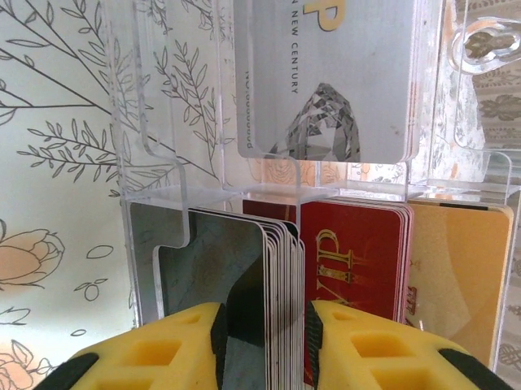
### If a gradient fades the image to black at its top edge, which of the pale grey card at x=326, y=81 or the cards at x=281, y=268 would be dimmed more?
The pale grey card

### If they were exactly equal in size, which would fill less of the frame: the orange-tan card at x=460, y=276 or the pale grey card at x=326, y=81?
The orange-tan card

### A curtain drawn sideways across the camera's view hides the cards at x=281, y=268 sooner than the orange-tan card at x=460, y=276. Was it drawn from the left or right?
Left

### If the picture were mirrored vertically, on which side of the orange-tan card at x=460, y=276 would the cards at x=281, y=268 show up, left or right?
Left

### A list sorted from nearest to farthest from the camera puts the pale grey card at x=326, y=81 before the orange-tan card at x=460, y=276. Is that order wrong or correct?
Correct

